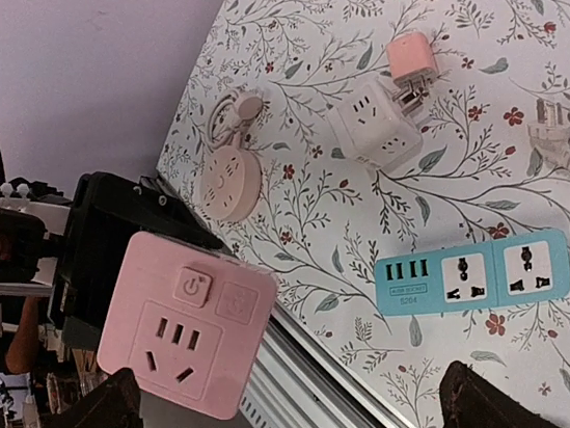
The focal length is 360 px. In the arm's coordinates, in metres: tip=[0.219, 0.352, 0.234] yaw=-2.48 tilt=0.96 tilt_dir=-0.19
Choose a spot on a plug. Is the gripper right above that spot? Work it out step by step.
Plug: pixel (547, 127)
Where the gripper would land: (477, 314)
Offset right in the image ≈ 0.080 m
Offset up in the image ≈ 0.128 m
Image right, in the arm's axes = (cos(yaw), sin(yaw)) = (cos(-2.48), sin(-2.48)) = (-0.789, -0.614)
Image up, in the arm's axes = (-sin(yaw), cos(yaw)) = (0.614, -0.789)
Move = offset right × image right + offset up × image up = 0.080 × (-0.789, -0.614) + 0.128 × (0.614, -0.789) = (0.015, -0.150) m
New position = tip + move = (0.219, 0.352) + (0.015, -0.150) = (0.234, 0.202) m
Length of the move = √(0.015² + (-0.150)²) = 0.151 m
Lined up (within 0.02 m)? 0.151 ≥ 0.02, so no
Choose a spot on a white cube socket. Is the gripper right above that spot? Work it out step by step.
White cube socket: pixel (373, 122)
Where the gripper would land: (477, 314)
Offset right in the image ≈ -0.052 m
Offset up in the image ≈ 0.160 m
Image right, in the arm's axes = (cos(yaw), sin(yaw)) = (cos(-2.48), sin(-2.48)) = (-0.789, -0.614)
Image up, in the arm's axes = (-sin(yaw), cos(yaw)) = (0.614, -0.789)
Move = offset right × image right + offset up × image up = -0.052 × (-0.789, -0.614) + 0.160 × (0.614, -0.789) = (0.139, -0.094) m
New position = tip + move = (0.219, 0.352) + (0.139, -0.094) = (0.358, 0.258) m
Length of the move = √(0.139² + (-0.094)²) = 0.168 m
Lined up (within 0.02 m)? 0.168 ≥ 0.02, so no
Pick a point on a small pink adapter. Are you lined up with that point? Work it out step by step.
Small pink adapter: pixel (412, 61)
Where the gripper would land: (477, 314)
Offset right in the image ≈ -0.017 m
Offset up in the image ≈ 0.221 m
Image right, in the arm's axes = (cos(yaw), sin(yaw)) = (cos(-2.48), sin(-2.48)) = (-0.789, -0.614)
Image up, in the arm's axes = (-sin(yaw), cos(yaw)) = (0.614, -0.789)
Move = offset right × image right + offset up × image up = -0.017 × (-0.789, -0.614) + 0.221 × (0.614, -0.789) = (0.149, -0.164) m
New position = tip + move = (0.219, 0.352) + (0.149, -0.164) = (0.368, 0.188) m
Length of the move = √(0.149² + (-0.164)²) = 0.222 m
Lined up (within 0.02 m)? 0.222 ≥ 0.02, so no
